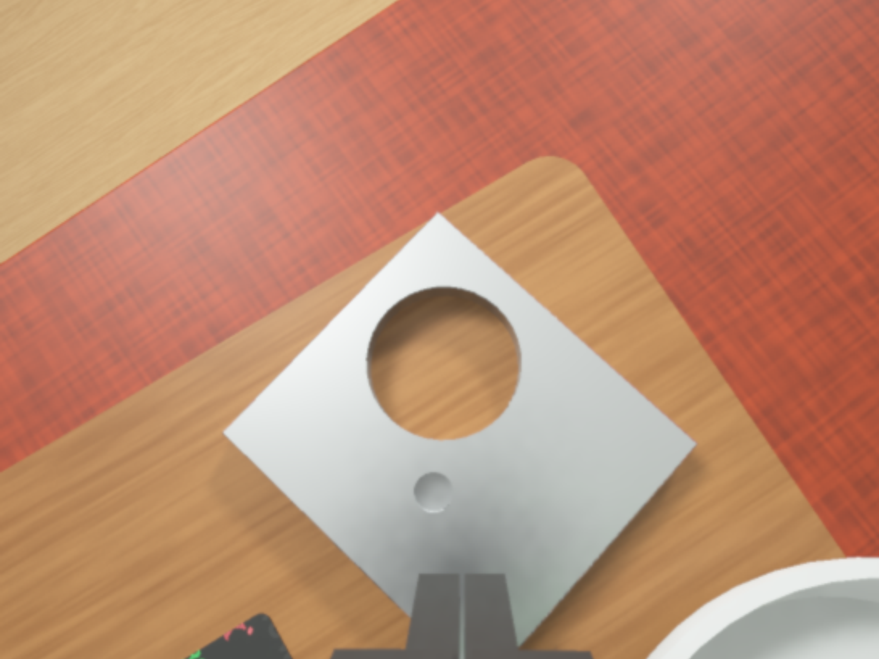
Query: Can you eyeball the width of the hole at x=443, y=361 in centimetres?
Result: 4 centimeters
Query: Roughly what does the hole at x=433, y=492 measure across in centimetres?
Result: 1 centimeter
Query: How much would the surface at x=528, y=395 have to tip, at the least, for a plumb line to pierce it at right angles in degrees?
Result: 0°
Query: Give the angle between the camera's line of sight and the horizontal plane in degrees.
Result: 78°
